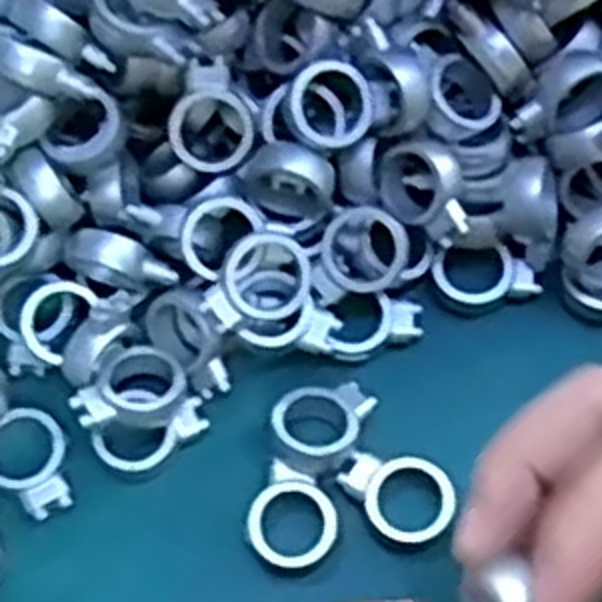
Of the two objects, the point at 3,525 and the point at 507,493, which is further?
the point at 3,525

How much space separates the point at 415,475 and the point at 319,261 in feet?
0.233

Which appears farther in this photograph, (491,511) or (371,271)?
(371,271)

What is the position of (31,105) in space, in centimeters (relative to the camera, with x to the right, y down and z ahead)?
(-7.7, -5.6, 33.2)

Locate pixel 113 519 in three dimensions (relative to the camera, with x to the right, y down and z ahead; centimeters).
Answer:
(-5.6, 6.5, 34.0)

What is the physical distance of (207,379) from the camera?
35.3 centimetres

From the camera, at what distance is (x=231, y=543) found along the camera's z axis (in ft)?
1.111

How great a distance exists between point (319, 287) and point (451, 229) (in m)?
0.044

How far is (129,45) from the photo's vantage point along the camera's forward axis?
13.26 inches

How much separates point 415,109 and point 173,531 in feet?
0.475

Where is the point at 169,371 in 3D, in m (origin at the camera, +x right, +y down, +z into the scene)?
(-0.040, 0.021, 0.351)

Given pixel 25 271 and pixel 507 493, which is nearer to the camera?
pixel 507 493

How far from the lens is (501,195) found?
362mm

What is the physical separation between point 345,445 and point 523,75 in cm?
12.3

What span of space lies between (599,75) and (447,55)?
0.046 metres

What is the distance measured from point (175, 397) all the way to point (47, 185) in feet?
0.243

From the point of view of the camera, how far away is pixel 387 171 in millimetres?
363

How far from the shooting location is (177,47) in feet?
1.112

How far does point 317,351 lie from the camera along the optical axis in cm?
35.0

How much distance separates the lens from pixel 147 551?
336 mm

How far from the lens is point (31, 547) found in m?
0.336
